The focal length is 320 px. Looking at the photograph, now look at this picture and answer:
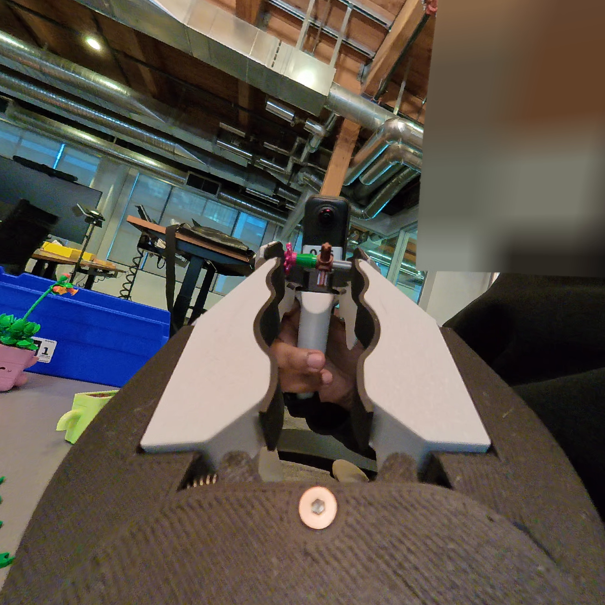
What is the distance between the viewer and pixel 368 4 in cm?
249.4

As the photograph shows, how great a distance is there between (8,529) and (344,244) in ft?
1.014

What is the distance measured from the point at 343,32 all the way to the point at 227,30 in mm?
972

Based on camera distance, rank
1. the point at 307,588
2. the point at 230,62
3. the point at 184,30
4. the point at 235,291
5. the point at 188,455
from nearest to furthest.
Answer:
1. the point at 307,588
2. the point at 188,455
3. the point at 235,291
4. the point at 184,30
5. the point at 230,62

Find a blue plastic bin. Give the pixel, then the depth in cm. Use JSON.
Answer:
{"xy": [101, 327], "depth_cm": 45.3}

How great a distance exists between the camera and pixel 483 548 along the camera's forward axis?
45 millimetres

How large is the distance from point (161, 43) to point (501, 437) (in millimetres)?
4800

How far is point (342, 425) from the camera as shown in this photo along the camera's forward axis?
0.323 meters

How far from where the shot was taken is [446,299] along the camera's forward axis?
3.154 meters

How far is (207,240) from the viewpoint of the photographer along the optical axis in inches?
69.44

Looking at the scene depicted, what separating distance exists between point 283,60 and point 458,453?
3.087 m

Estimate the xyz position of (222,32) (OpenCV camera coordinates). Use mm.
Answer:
(-591, -2023, 2360)

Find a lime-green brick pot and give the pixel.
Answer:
(85, 411)

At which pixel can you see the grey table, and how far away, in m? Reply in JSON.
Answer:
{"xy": [7, 441], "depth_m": 0.289}

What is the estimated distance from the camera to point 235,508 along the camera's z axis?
0.170 feet

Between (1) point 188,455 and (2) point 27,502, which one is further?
(2) point 27,502

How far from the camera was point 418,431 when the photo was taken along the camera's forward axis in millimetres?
65

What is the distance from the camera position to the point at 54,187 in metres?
5.191

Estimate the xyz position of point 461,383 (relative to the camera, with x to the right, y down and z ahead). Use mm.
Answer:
(38, 20, 74)

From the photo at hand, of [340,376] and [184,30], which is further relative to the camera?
[184,30]
